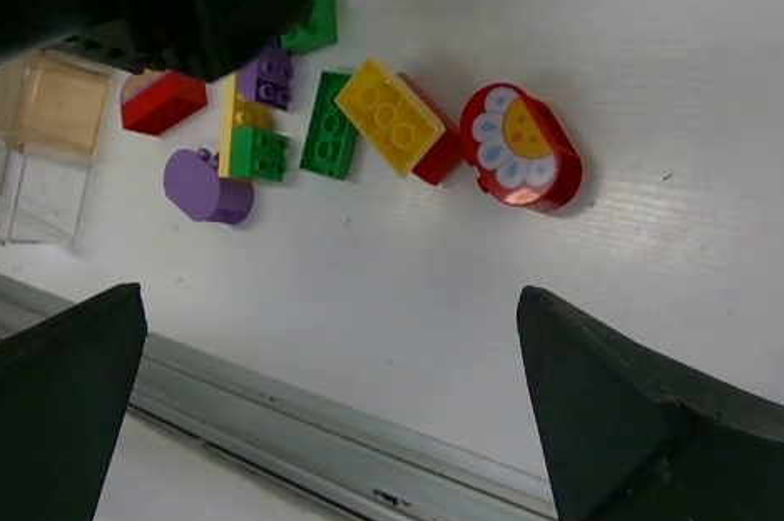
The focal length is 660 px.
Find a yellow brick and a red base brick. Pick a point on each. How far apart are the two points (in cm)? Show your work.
Yellow brick: pixel (390, 114), depth ≈ 34.1 cm
Red base brick: pixel (437, 159), depth ≈ 33.8 cm
Gap in the image plane ≈ 3.4 cm
Depth gap = 34.1 - 33.8 = 0.3 cm
Total distance = √(gap in the image plane² + depth gap²) = √(3.4² + 0.3²) = 3.4 cm
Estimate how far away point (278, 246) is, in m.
0.433
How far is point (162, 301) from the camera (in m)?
0.502
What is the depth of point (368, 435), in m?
0.385
